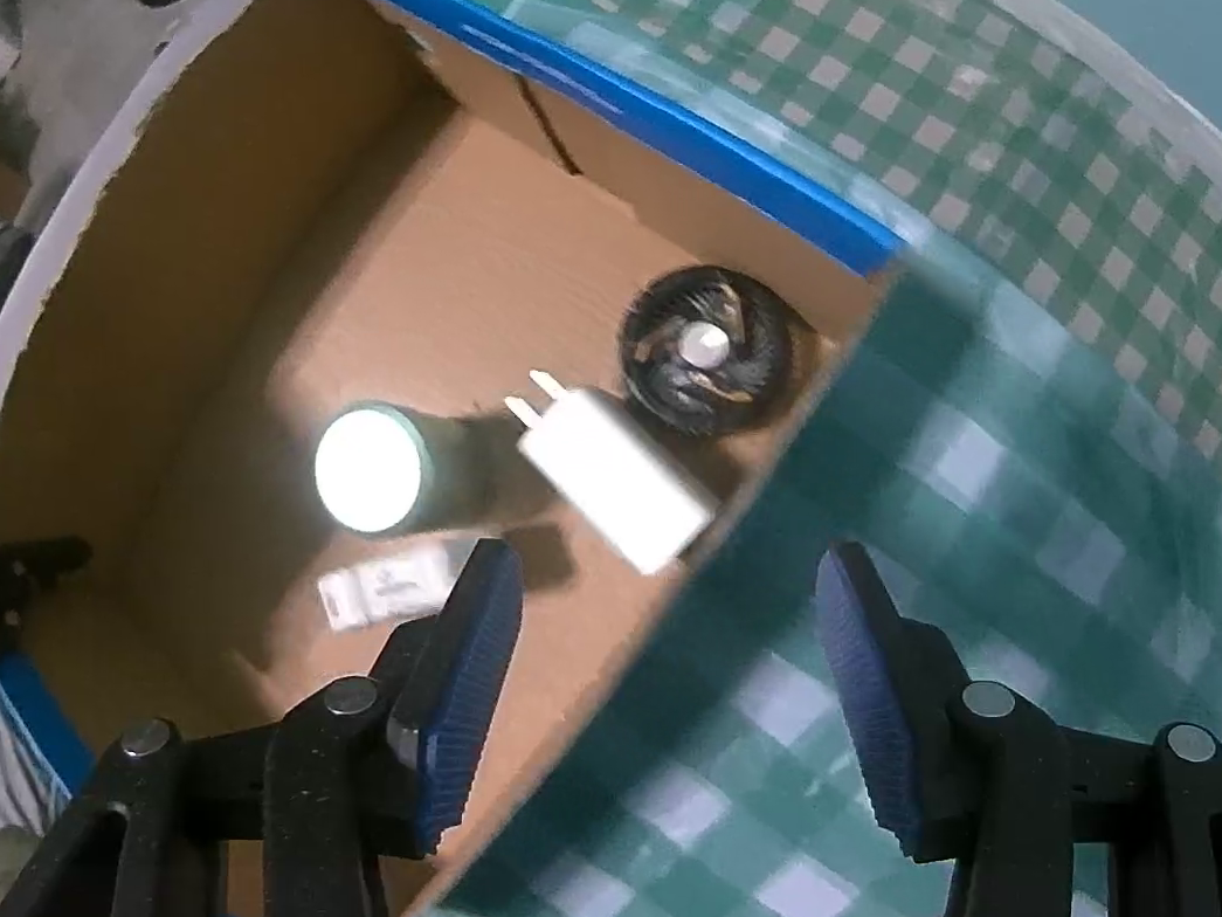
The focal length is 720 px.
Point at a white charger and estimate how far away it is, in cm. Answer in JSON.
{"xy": [608, 482], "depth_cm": 21.7}
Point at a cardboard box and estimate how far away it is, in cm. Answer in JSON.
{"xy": [418, 276], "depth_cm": 28.8}
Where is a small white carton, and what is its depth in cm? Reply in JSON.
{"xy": [380, 586], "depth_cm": 21.8}
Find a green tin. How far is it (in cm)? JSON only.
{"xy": [371, 469], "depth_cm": 21.2}
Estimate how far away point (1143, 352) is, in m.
0.57
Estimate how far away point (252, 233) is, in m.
0.27
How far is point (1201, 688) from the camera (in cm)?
22.6
